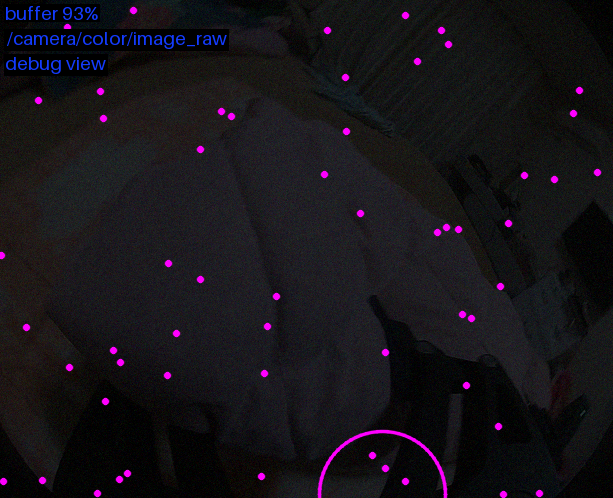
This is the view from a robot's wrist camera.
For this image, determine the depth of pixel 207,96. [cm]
Approx. 31.1 cm
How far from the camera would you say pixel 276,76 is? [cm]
Approx. 63.5 cm
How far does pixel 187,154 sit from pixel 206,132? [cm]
Approx. 5.8 cm
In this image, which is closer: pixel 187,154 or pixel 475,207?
Pixel 187,154
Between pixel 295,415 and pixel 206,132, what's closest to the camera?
Pixel 295,415
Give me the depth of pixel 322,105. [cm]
Approx. 66.1 cm
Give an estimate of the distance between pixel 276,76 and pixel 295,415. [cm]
Approx. 84.2 cm
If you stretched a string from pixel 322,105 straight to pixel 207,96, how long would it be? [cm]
Approx. 45.7 cm
